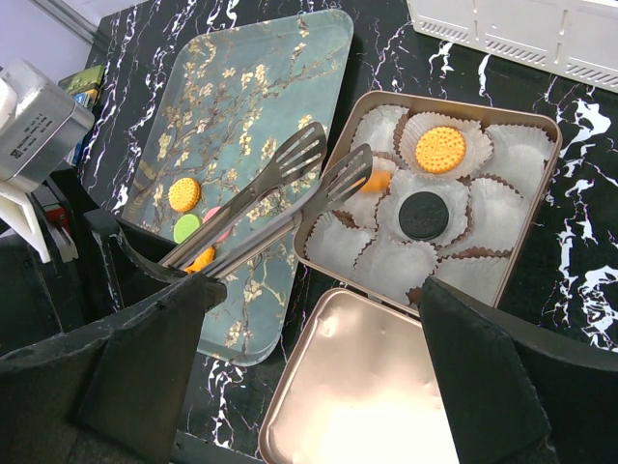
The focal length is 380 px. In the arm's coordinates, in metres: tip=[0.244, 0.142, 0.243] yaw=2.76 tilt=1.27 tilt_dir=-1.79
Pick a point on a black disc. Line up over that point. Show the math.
Black disc: pixel (423, 213)
Spot straight below the gripper: (426, 336)
Error right in the picture ≈ 0.013 m
Error up in the picture ≈ 0.111 m
Picture right, in the arm's axes = (cos(yaw), sin(yaw)) = (cos(2.76), sin(2.76)) = (-0.928, 0.372)
Picture up, in the arm's axes = (-sin(yaw), cos(yaw)) = (-0.372, -0.928)
Move = error right · picture right + error up · picture up = 0.013 · (-0.928, 0.372) + 0.111 · (-0.372, -0.928) = (-0.053, -0.098) m
New position = tip + move = (0.244, 0.142) + (-0.053, -0.098) = (0.191, 0.044) m
Distance to move = √((-0.053)² + (-0.098)²) = 0.111 m
Lined up already (within 0.02 m)? 0.111 ≥ 0.02, so no
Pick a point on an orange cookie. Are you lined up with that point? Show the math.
Orange cookie: pixel (440, 147)
Spot straight below the gripper: (426, 336)
Error right in the picture ≈ 0.037 m
Error up in the picture ≈ 0.173 m
Picture right, in the arm's axes = (cos(yaw), sin(yaw)) = (cos(2.76), sin(2.76)) = (-0.928, 0.372)
Picture up, in the arm's axes = (-sin(yaw), cos(yaw)) = (-0.372, -0.928)
Move = error right · picture right + error up · picture up = 0.037 · (-0.928, 0.372) + 0.173 · (-0.372, -0.928) = (-0.099, -0.147) m
New position = tip + move = (0.244, 0.142) + (-0.099, -0.147) = (0.145, -0.005) m
Distance to move = √((-0.099)² + (-0.147)²) = 0.177 m
Lined up (within 0.02 m)? 0.177 ≥ 0.02, so no
